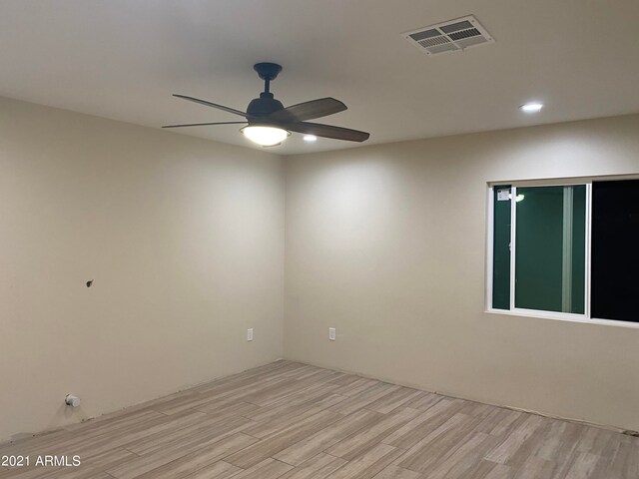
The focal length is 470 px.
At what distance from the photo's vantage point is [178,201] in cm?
451

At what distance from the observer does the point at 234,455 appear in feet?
10.6

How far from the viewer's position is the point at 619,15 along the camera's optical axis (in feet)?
6.62

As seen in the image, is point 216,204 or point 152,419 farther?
point 216,204

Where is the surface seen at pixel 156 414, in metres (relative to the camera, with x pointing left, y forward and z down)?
(1.37, 3.95, 1.47)

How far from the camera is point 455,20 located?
208 cm

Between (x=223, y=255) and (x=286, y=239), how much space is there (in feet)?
3.24

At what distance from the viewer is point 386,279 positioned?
4930 mm

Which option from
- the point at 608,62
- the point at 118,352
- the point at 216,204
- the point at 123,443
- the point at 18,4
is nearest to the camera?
the point at 18,4

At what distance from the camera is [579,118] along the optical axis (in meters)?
3.78

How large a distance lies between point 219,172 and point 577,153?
10.9 feet

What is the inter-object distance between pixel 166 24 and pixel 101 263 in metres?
2.41

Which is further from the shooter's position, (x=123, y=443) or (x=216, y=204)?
(x=216, y=204)

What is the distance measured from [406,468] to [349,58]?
8.44 ft

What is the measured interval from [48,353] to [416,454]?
2841 millimetres

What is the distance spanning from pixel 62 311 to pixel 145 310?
0.73m

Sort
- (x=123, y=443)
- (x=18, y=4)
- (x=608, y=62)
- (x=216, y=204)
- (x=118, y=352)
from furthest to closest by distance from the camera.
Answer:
(x=216, y=204)
(x=118, y=352)
(x=123, y=443)
(x=608, y=62)
(x=18, y=4)

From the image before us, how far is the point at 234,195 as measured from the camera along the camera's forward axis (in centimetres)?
508

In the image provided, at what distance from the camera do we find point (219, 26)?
2.16 metres

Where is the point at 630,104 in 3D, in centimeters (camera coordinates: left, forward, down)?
(-223, 337, -97)

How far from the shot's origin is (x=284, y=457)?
3.21 m

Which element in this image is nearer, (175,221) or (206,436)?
(206,436)

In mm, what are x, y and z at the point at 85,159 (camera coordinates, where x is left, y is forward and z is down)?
(1885, 3783, -647)
